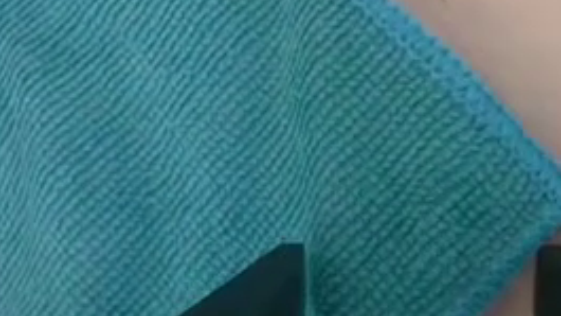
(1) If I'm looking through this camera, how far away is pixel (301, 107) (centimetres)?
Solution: Around 11.8 cm.
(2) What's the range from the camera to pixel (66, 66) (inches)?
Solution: It's 5.3 in away.
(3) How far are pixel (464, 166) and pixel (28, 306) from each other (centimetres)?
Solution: 8.6 cm or so.
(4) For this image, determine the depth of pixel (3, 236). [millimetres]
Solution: I'd estimate 139 mm.
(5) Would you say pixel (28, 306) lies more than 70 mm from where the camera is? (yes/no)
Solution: Yes
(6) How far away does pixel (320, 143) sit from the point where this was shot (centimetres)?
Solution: The camera is 11.6 cm from pixel (320, 143).
